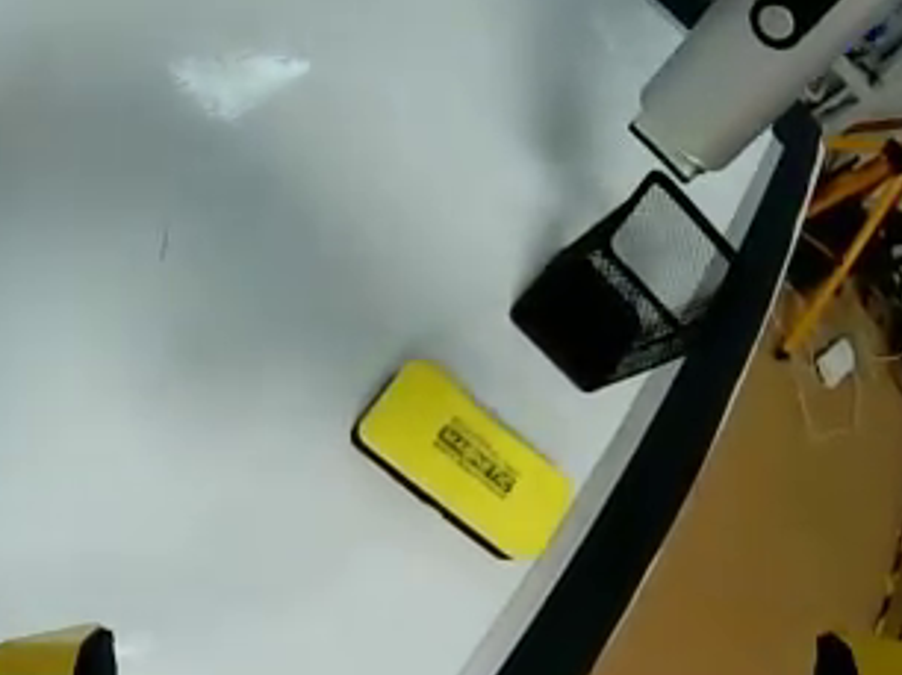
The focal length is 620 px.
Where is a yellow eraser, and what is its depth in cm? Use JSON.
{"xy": [422, 431], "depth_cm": 29.5}
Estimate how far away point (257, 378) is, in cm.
28.9
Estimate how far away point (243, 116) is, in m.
0.322
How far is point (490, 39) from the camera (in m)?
0.423
